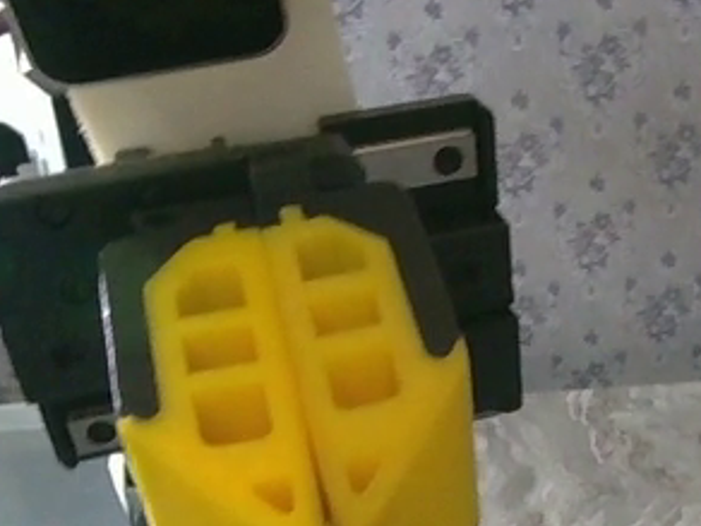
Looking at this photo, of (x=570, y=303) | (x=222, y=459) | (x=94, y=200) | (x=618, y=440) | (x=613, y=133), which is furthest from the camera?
(x=570, y=303)

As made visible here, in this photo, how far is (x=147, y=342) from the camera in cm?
13.9

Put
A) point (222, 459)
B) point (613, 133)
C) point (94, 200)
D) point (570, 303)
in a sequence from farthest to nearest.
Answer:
1. point (570, 303)
2. point (613, 133)
3. point (94, 200)
4. point (222, 459)

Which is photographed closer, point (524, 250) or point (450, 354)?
point (450, 354)

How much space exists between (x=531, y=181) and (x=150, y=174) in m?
0.55

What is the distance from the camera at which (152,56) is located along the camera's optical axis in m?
0.16

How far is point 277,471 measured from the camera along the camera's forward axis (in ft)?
0.40

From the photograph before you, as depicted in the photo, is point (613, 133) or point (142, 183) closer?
point (142, 183)

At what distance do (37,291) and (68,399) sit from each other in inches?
1.01

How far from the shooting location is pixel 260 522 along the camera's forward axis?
0.386ft

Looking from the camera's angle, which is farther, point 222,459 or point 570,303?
point 570,303

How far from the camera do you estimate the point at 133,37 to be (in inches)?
6.02

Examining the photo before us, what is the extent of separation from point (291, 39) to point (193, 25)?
2.5cm

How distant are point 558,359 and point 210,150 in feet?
2.00

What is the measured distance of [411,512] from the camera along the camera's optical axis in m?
0.12

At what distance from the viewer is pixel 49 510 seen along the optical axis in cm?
61.8

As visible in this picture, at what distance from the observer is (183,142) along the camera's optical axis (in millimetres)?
184

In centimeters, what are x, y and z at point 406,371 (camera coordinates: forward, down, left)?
(13.2, 1.5, -0.8)

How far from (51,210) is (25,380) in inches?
1.44

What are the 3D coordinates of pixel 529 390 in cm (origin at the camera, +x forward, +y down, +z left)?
(76.0, 10.5, -14.8)

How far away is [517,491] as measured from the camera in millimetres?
588

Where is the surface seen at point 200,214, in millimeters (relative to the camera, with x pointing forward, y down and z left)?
(161, -8, 25)

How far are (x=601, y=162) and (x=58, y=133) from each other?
48.2cm
